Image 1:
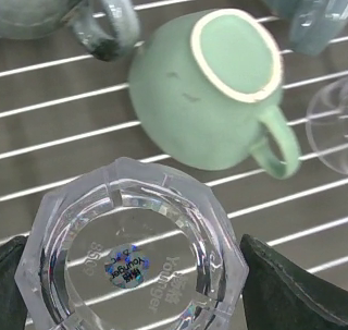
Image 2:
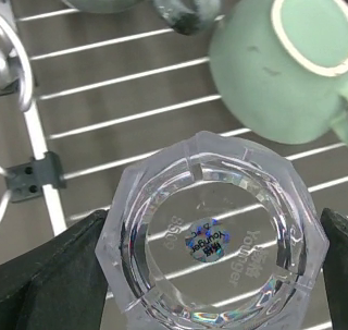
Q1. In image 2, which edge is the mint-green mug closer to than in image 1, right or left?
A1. right

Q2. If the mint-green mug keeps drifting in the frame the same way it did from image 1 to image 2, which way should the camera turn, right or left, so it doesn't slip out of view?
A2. right

